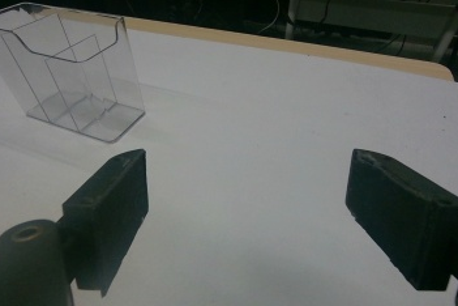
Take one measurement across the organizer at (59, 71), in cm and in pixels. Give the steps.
Real size ~ 11.3 cm
Opposite edges: (48, 122), (65, 10)
Size in pixels = sqrt((65 - 48)**2 + (122 - 10)**2) = 113 px
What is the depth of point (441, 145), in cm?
26.8
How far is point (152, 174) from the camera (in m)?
0.25
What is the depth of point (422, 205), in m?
0.07
